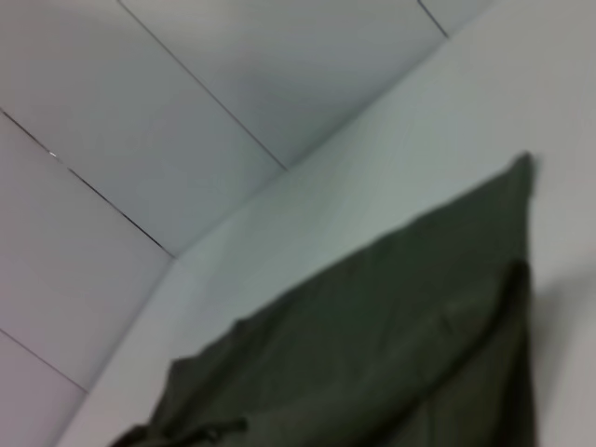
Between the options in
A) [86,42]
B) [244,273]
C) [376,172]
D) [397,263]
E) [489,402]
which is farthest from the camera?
[86,42]

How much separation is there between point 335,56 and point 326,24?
58mm

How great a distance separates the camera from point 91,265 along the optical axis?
1171mm

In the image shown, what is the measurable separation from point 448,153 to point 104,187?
0.87 m

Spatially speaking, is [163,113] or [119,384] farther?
[163,113]

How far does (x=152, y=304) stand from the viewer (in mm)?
1222

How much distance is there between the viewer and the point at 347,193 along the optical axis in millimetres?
778

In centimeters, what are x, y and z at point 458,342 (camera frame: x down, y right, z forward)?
(7.3, 9.9, 36.1)

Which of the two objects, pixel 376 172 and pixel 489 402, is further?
pixel 376 172

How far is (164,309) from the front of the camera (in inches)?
43.59

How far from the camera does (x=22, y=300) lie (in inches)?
40.78

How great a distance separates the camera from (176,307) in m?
1.05

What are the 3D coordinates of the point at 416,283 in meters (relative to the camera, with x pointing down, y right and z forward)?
(0.047, 0.094, 0.470)

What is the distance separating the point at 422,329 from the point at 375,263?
0.520 feet

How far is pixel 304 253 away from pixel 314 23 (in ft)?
1.58

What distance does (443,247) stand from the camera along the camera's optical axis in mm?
481

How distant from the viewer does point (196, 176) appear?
121.3 cm

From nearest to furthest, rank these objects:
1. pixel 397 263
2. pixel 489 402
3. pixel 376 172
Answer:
1. pixel 489 402
2. pixel 397 263
3. pixel 376 172

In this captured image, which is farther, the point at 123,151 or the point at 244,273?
the point at 123,151

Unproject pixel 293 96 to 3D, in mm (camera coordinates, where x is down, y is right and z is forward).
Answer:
(-252, -18, 1088)

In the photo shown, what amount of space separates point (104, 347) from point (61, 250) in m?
0.21

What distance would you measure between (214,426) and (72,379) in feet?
2.00

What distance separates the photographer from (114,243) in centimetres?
123.2
